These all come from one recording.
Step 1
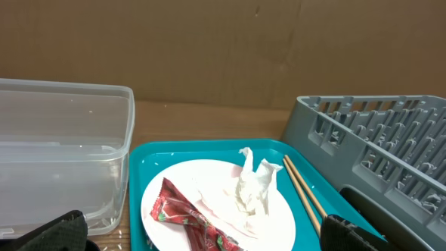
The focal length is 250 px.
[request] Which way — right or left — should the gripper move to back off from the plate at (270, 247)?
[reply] Left
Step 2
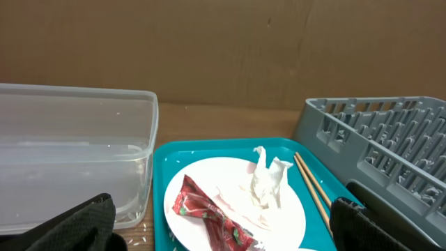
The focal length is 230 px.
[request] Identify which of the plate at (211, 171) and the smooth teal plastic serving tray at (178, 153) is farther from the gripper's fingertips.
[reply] The smooth teal plastic serving tray
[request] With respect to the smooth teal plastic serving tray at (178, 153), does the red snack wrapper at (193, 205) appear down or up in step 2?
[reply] Down
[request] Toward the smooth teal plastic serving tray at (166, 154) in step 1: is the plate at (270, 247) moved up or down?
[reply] Up
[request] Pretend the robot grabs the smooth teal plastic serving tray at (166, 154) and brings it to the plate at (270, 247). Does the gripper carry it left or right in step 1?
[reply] Right
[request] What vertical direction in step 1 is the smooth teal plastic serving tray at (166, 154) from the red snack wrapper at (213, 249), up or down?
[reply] Up
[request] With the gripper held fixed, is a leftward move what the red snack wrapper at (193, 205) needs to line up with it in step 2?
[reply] No
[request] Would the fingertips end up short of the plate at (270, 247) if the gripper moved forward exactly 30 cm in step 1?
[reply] No
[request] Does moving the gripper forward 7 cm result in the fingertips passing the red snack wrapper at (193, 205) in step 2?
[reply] No
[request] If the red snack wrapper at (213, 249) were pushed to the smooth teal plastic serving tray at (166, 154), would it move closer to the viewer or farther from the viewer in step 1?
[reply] Farther
